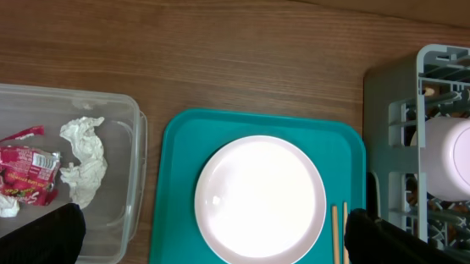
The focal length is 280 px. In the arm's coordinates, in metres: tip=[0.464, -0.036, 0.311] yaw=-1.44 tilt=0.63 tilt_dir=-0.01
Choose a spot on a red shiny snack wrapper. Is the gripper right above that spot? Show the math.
Red shiny snack wrapper: at (18, 168)
Spot straight below the gripper: (193, 180)
Offset right in the image ≈ -0.234 m
Offset up in the image ≈ 0.014 m
Image right, in the arm's axes = (cos(yaw), sin(yaw)) = (cos(-1.44), sin(-1.44)) = (0.130, -0.991)
Image up, in the arm's axes = (-sin(yaw), cos(yaw)) = (0.991, 0.130)
Move = offset right × image right + offset up × image up = -0.234 × (0.130, -0.991) + 0.014 × (0.991, 0.130) = (-0.017, 0.234) m
Target = tip + move = (0.464, -0.036) + (-0.017, 0.234) = (0.447, 0.198) m
Distance to move = √((-0.017)² + 0.234²) = 0.235 m
Lined up (within 0.02 m)? 0.235 ≥ 0.02, so no
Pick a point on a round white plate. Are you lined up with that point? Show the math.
Round white plate: at (259, 195)
Spot straight below the gripper: (193, 180)
Offset right in the image ≈ 0.097 m
Offset up in the image ≈ -0.022 m
Image right, in the arm's axes = (cos(yaw), sin(yaw)) = (cos(-1.44), sin(-1.44)) = (0.130, -0.991)
Image up, in the arm's axes = (-sin(yaw), cos(yaw)) = (0.991, 0.130)
Move = offset right × image right + offset up × image up = 0.097 × (0.130, -0.991) + (-0.022) × (0.991, 0.130) = (-0.009, -0.099) m
Target = tip + move = (0.464, -0.036) + (-0.009, -0.099) = (0.455, -0.135) m
Distance to move = √((-0.009)² + (-0.099)²) = 0.099 m
Lined up (within 0.02 m)? 0.099 ≥ 0.02, so no
